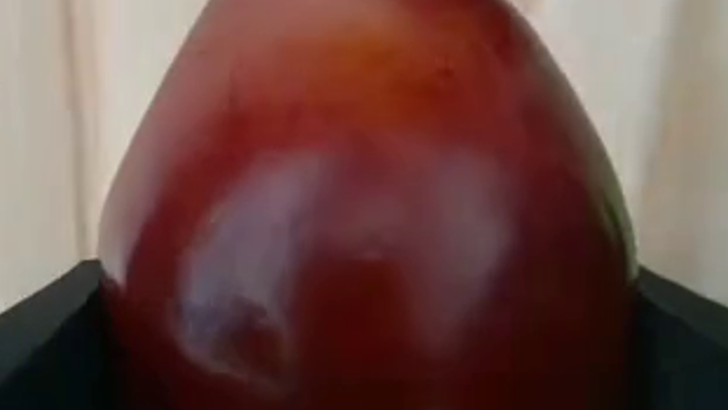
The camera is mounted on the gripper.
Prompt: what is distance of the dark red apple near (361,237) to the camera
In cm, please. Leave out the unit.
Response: 8.3

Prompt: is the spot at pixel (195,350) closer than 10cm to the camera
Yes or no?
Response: Yes.

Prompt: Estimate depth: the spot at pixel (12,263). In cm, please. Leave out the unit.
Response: 28.0

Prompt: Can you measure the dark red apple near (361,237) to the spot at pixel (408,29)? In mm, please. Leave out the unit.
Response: 27

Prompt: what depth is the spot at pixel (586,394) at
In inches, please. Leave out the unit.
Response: 3.7

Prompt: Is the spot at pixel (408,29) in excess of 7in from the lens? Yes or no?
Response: No.

